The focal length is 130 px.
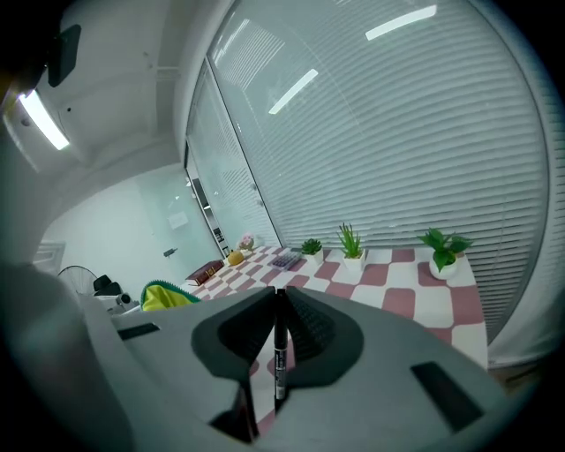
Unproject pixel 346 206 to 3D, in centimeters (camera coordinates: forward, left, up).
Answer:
(43.2, -22.0, 6.1)

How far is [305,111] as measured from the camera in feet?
1.225

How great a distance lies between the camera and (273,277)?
0.478m

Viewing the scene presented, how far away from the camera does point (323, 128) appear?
0.366 m

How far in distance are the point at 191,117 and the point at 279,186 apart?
4.923 ft

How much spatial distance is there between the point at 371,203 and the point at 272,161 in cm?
44.5

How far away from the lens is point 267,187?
0.672 meters

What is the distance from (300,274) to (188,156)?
7.935 feet

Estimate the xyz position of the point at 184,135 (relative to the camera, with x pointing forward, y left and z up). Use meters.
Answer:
(1.328, 1.283, 1.162)

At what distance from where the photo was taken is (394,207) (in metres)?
0.322

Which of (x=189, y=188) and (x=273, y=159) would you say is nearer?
(x=273, y=159)

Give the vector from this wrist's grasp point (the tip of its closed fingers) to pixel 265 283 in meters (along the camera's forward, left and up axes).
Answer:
(0.350, 0.056, -0.164)

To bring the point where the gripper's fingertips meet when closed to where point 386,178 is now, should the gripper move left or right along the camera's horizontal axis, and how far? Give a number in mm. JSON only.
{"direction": "right", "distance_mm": 297}

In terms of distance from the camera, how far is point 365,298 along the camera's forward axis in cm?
23.9

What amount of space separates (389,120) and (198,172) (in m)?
1.867

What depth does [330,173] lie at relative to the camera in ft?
1.385

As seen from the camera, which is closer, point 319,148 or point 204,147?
point 319,148

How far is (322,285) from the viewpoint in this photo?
13.39 inches

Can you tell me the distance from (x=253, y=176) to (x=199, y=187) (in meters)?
2.116

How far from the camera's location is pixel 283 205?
644 millimetres

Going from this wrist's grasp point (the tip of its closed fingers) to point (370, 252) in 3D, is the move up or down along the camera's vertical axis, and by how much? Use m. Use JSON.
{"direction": "down", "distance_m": 0.040}

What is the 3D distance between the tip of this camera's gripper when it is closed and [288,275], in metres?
0.372

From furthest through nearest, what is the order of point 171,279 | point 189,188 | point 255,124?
point 189,188, point 171,279, point 255,124

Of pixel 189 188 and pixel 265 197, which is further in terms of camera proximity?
pixel 189 188

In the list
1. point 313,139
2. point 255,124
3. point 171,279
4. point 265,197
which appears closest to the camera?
point 313,139

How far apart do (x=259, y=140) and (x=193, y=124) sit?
1216 mm

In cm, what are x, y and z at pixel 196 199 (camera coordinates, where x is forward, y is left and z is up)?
(215.9, 156.4, 43.5)
